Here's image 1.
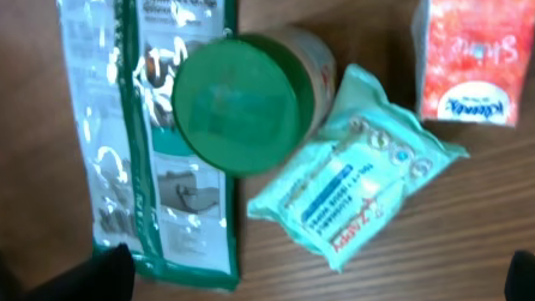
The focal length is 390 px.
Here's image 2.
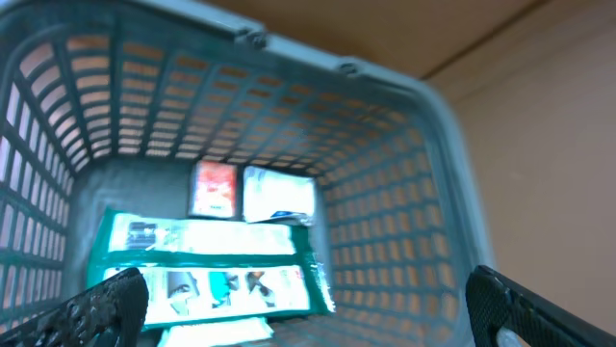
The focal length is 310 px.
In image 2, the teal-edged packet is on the left.
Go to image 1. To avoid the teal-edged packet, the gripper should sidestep left.
